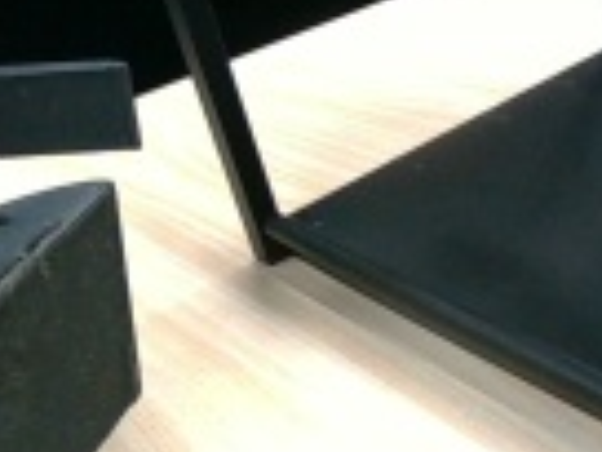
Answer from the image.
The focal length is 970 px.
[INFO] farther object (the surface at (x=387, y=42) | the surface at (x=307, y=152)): surface at (x=387, y=42)
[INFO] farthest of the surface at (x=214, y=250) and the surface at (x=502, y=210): surface at (x=214, y=250)
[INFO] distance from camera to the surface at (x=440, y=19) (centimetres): 55.9
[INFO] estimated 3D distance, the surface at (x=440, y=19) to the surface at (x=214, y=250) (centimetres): 25.0
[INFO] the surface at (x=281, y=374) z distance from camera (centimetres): 29.6
